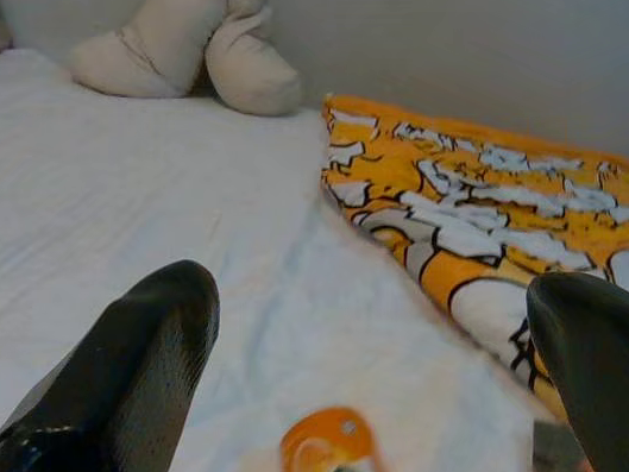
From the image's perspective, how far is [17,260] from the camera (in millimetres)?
436

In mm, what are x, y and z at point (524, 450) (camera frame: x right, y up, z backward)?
(145, -147, -321)

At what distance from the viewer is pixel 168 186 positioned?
628 millimetres

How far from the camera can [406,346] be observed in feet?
1.35

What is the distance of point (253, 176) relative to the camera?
70.0 cm

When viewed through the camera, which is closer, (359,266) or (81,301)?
(81,301)

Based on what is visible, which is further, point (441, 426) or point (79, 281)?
point (79, 281)

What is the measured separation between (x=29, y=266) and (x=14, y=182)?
18.6cm

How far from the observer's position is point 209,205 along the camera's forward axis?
59.9 centimetres

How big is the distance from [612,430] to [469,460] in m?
0.27

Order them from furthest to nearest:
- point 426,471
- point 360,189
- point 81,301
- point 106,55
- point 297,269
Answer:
1. point 106,55
2. point 360,189
3. point 297,269
4. point 81,301
5. point 426,471

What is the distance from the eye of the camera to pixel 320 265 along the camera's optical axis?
51.2 centimetres

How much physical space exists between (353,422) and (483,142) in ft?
3.00

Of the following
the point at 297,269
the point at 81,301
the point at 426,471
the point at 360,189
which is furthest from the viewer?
the point at 360,189

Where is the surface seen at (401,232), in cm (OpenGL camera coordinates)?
(9.6, 0.4, -52.9)

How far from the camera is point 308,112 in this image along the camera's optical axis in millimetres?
1086

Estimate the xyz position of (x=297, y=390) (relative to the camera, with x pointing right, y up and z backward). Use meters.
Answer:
(-0.012, -0.112, -0.349)

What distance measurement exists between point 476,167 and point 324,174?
1.120ft

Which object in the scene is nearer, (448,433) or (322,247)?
(448,433)

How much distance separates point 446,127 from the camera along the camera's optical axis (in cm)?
105.8

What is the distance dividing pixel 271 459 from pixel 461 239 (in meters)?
0.30

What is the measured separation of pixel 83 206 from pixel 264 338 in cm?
28.6

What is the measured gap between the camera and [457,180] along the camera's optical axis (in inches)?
29.94
